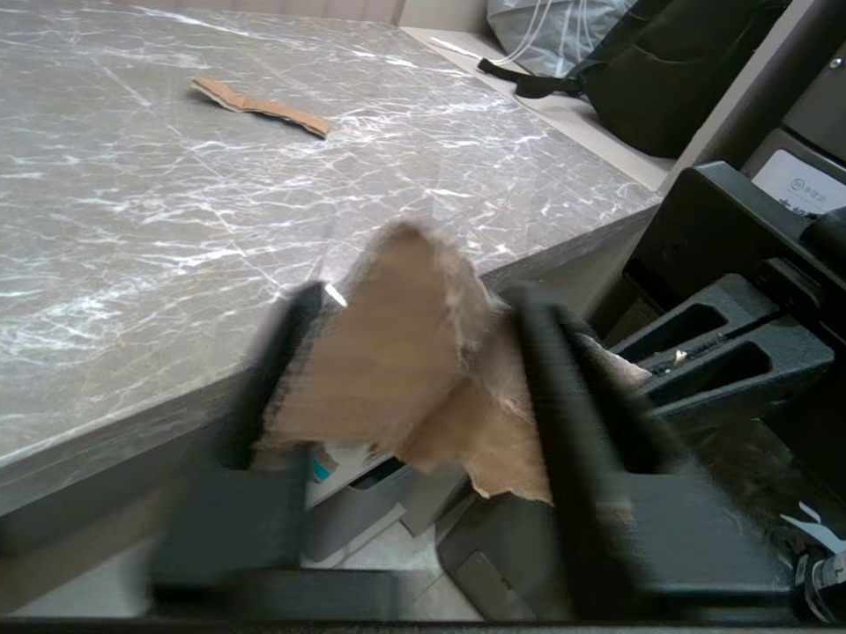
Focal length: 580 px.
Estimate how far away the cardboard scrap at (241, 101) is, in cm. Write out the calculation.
Real size ~ 13.7 cm
Edge pixels: (193, 84), (328, 132)
Size in the image = sqrt((328 - 193)**2 + (132 - 84)**2) = 143 px
Distance from the camera = focal length * real size / size in the image = 580 * 13.7 / 143 = 55.6 cm
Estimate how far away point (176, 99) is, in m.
0.551
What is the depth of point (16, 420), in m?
0.258
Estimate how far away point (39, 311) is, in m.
0.310
